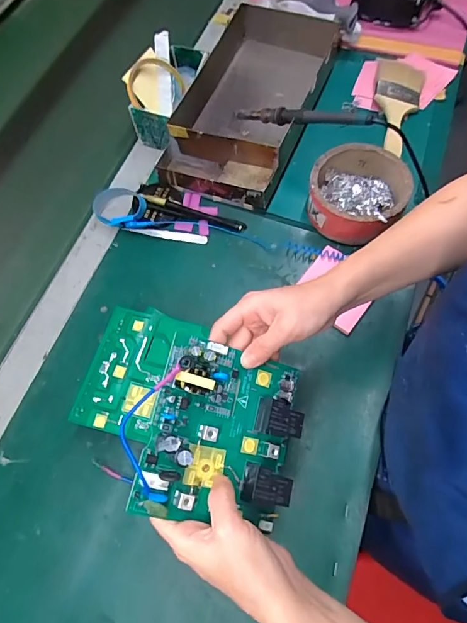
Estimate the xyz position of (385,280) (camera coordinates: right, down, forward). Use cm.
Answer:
(12.8, -2.6, 34.1)

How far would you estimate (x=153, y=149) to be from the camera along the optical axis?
0.61 metres

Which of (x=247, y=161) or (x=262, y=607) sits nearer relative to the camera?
(x=262, y=607)

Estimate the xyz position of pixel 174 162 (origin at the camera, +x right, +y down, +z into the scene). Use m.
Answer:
(-0.086, -0.219, 0.594)

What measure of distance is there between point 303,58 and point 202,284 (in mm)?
431

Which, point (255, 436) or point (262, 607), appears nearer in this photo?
point (262, 607)

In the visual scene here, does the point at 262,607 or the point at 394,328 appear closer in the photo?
the point at 262,607

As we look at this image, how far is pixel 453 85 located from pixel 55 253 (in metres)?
0.66

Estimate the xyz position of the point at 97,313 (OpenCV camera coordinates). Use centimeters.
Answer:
(-17.0, 0.3, 50.9)

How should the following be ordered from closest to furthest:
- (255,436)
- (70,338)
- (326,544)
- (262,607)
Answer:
1. (262,607)
2. (255,436)
3. (326,544)
4. (70,338)

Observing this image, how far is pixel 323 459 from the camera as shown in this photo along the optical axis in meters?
0.43

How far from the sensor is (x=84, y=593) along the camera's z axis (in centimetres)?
38.9

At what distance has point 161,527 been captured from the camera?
0.28 m

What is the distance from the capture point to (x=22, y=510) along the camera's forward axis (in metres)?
0.42

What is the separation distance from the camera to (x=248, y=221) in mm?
548

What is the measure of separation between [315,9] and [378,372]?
22.14 inches

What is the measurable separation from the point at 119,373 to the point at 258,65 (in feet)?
1.83

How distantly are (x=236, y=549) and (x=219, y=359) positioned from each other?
0.13 metres

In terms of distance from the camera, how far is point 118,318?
17.95 inches

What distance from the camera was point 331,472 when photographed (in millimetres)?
422

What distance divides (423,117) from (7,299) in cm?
65.4

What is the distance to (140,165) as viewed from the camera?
602 millimetres

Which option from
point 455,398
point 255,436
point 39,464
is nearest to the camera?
point 455,398
